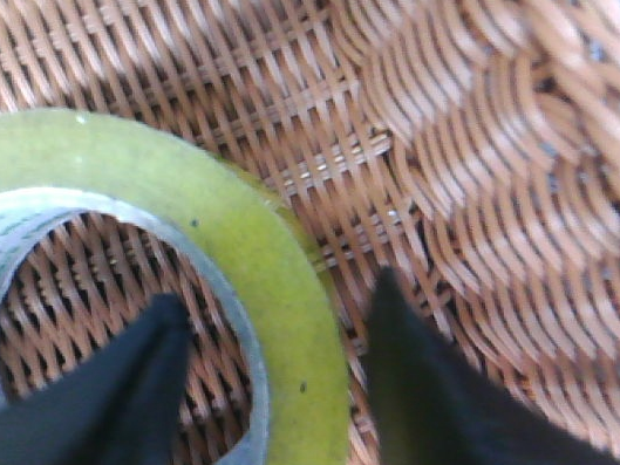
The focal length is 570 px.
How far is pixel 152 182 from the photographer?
4.23 inches

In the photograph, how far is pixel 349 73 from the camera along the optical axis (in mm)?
156

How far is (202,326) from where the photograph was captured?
16.4 centimetres

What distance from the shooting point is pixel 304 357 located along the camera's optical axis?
0.358 feet

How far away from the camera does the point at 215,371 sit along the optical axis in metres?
0.165

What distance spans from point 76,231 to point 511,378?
125 millimetres

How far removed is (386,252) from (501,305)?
0.107 feet

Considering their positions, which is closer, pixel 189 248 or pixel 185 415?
pixel 189 248

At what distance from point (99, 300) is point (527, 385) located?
117 millimetres

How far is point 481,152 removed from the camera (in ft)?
0.423

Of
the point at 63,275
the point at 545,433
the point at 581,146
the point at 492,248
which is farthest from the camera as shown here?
the point at 63,275

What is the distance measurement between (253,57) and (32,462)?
12.2 cm

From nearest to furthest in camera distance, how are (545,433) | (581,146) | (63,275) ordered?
(545,433) < (581,146) < (63,275)

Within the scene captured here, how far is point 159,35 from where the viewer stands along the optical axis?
0.526 feet

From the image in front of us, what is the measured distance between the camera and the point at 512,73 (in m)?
0.113

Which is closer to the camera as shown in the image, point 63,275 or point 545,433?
point 545,433

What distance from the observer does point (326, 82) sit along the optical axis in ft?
0.519

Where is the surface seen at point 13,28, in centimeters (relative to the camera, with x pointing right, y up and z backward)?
(-8.5, 5.9, -16.2)

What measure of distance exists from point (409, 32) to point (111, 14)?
0.282ft

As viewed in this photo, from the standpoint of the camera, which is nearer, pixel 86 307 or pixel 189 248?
pixel 189 248

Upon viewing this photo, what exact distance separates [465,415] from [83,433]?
49 mm

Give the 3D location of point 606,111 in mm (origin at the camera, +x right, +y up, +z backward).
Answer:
(52, 21, -103)

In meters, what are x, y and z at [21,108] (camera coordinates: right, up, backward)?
(-0.084, 0.036, -0.163)
